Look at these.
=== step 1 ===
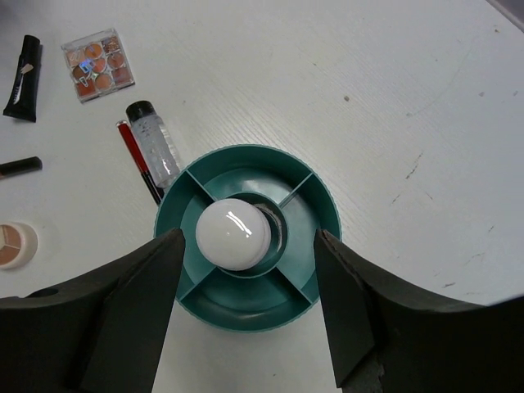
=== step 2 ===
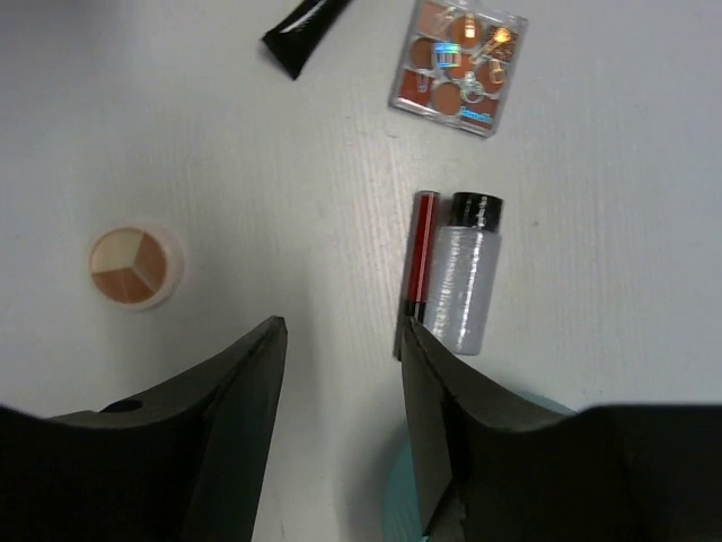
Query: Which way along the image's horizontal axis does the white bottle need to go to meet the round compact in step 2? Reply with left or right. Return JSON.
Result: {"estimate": "left"}
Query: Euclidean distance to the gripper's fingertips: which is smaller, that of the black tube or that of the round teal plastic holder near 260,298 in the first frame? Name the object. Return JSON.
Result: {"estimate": "round teal plastic holder"}
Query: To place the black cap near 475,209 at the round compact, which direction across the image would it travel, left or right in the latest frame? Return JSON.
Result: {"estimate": "left"}
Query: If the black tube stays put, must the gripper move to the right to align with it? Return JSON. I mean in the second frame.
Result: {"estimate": false}
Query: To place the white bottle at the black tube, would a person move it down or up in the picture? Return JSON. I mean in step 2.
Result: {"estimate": "up"}
